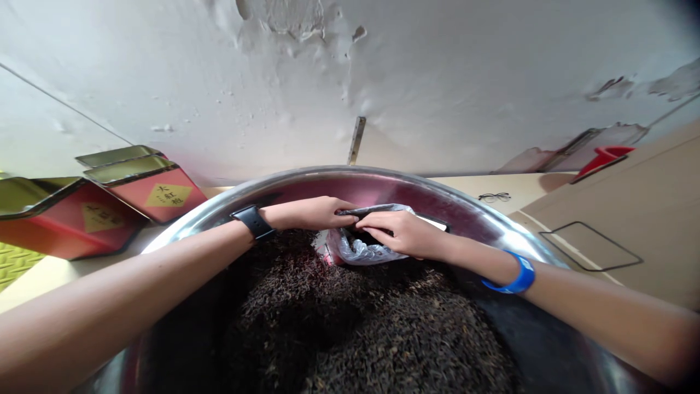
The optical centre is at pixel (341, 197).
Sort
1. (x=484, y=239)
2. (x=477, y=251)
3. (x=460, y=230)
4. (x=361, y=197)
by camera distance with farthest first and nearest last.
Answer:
(x=361, y=197) → (x=460, y=230) → (x=484, y=239) → (x=477, y=251)

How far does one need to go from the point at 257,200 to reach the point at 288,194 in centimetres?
6.7

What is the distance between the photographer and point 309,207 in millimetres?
243

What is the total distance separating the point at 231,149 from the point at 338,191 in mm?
388

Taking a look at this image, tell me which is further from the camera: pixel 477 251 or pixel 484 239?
pixel 484 239

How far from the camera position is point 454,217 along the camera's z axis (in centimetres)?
39.6

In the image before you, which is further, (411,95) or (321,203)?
(411,95)

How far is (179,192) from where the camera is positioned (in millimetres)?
431

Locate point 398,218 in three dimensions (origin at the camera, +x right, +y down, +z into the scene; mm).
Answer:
(74, 37, 222)

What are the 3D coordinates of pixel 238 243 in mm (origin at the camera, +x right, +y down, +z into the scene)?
(-113, 67, 185)

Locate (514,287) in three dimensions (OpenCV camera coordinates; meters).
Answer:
(0.191, 0.133, 0.188)

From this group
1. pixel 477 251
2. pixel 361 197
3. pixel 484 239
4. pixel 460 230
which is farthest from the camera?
pixel 361 197

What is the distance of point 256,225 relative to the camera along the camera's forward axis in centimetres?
19.6

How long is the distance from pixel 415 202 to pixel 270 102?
513 millimetres

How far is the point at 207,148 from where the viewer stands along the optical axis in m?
0.52

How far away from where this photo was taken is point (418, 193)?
440 millimetres

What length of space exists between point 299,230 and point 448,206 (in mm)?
373

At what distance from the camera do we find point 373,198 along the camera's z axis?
1.606 feet

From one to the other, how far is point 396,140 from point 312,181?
0.40 metres

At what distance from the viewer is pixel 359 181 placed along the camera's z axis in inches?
17.44

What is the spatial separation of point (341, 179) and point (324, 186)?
1.92 inches

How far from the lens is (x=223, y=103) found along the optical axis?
1.409 feet

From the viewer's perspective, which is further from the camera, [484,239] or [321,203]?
[484,239]
